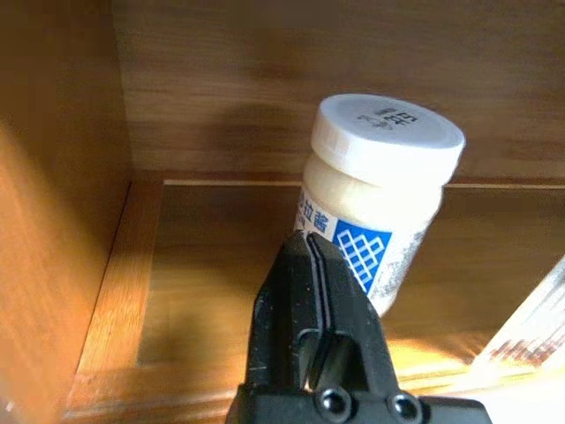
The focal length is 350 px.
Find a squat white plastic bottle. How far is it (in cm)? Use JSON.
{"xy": [383, 159], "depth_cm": 12.3}
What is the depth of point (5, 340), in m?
0.091
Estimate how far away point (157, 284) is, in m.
0.192
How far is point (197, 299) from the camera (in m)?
0.187
